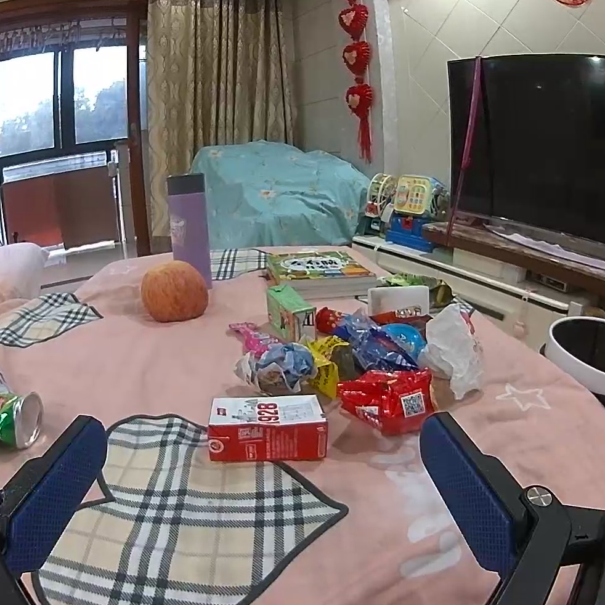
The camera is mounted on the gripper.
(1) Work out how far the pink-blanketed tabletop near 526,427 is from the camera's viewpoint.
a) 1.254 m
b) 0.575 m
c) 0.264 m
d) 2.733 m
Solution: c)
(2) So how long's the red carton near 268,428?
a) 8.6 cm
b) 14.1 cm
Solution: a)
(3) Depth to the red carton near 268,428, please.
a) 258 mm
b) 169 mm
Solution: a)
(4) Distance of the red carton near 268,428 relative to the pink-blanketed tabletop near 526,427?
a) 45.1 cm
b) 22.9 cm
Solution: b)
